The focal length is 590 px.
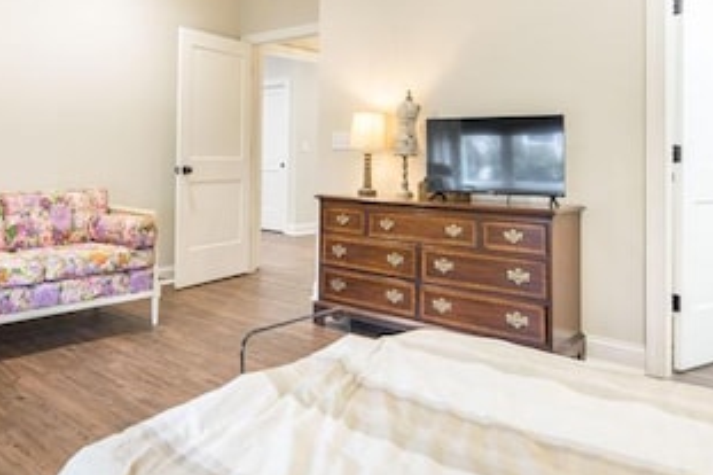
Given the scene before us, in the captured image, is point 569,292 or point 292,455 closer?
point 292,455

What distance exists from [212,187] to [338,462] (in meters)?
4.08

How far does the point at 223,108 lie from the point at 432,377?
3.92 m

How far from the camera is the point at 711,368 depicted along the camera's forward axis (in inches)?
143

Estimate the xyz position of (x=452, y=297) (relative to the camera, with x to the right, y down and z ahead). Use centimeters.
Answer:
(47, 29, 340)

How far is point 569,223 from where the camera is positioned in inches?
133

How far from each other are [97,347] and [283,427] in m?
2.49

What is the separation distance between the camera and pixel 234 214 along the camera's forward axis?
521cm

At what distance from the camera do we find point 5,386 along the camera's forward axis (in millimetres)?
2700

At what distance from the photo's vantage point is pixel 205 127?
15.7ft

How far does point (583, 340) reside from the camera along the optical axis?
11.7ft

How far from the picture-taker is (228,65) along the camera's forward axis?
4.96 metres

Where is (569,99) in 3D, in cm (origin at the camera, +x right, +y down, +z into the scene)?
(113, -78, 345)

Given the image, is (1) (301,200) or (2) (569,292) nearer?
(2) (569,292)

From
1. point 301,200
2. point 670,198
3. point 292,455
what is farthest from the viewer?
point 301,200

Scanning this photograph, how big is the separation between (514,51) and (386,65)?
86 centimetres

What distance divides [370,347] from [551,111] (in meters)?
2.27

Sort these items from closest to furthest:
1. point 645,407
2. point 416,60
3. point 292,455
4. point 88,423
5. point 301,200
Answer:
point 292,455, point 645,407, point 88,423, point 416,60, point 301,200

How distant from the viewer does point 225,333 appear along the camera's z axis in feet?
12.1

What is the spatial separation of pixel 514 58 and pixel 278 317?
223 cm

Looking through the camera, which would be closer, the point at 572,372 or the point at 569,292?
the point at 572,372

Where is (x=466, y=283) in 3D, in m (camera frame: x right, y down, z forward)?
(0.53, 0.21, 3.35)

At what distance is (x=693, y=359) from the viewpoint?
352 centimetres
